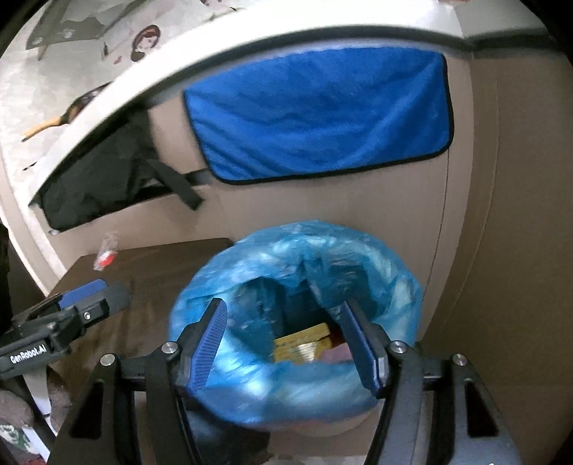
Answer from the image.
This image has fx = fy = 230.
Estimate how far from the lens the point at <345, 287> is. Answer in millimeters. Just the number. 286
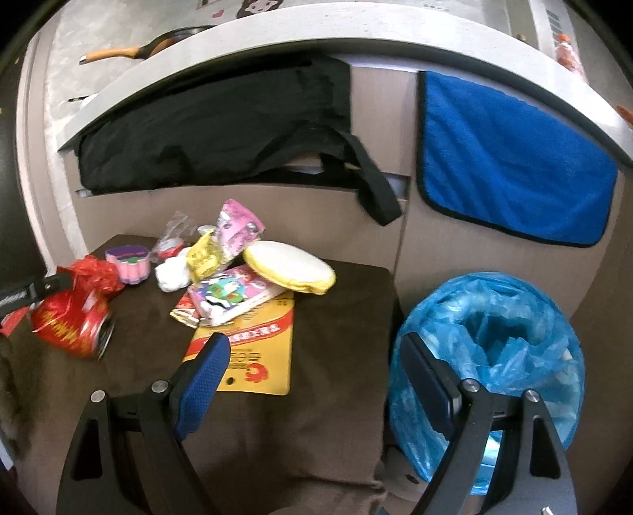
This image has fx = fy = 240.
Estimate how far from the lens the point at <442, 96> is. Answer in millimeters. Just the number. 183
